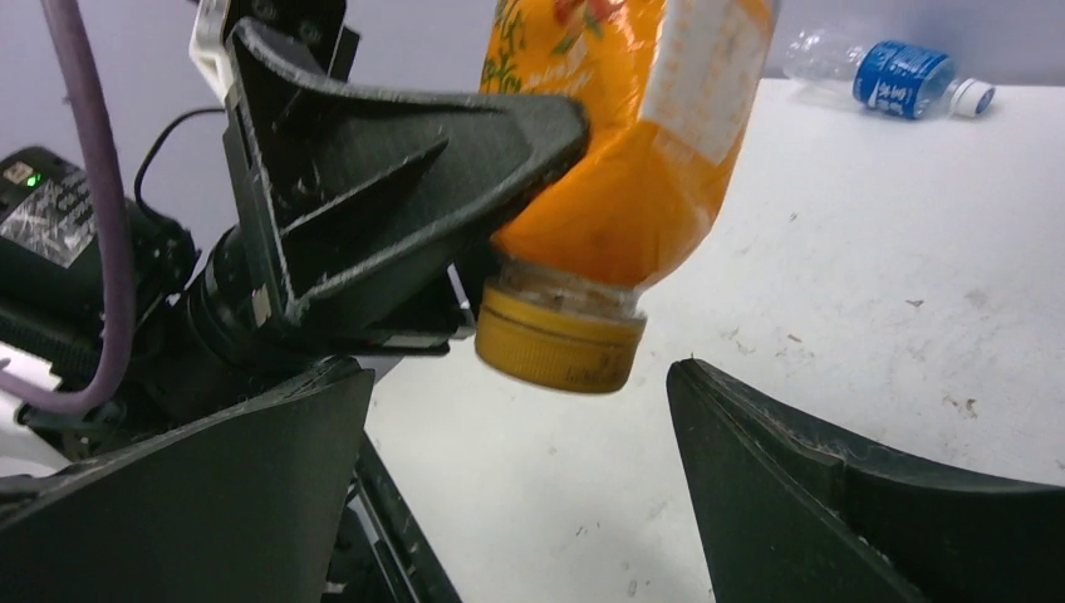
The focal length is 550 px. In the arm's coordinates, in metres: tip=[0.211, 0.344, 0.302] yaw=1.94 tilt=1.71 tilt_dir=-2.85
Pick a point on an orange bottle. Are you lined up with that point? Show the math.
Orange bottle: pixel (656, 62)
Spot straight below the gripper: (517, 367)
Error right in the picture ≈ 0.061 m
Error up in the picture ≈ 0.000 m
Picture right, in the arm's axes = (cos(yaw), sin(yaw)) = (cos(1.94), sin(1.94)) = (-0.361, 0.933)
Picture up, in the arm's axes = (-sin(yaw), cos(yaw)) = (-0.933, -0.361)
Move = error right × picture right + error up × picture up = 0.061 × (-0.361, 0.933) + 0.000 × (-0.933, -0.361) = (-0.022, 0.057) m
Goal = tip + move = (0.211, 0.344) + (-0.022, 0.057) = (0.189, 0.401) m
Length of the move = √((-0.022)² + 0.057²) = 0.061 m
Lined up (within 0.02 m)? 0.061 ≥ 0.02, so no
